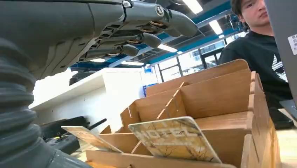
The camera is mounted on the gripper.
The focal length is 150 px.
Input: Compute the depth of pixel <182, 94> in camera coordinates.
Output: 9.2 inches.
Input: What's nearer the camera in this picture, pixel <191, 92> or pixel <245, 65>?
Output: Pixel <245, 65>.
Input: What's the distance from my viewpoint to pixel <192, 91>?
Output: 8.8 inches.
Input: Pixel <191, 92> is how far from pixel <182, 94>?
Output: 0.6 inches.
